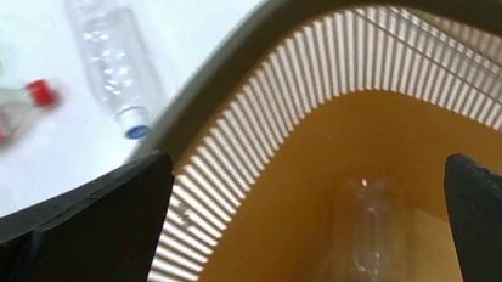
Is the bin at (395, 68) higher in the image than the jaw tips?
yes

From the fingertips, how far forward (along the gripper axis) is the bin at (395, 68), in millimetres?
~123 mm

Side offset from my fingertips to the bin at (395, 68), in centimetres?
4.8 cm to the right

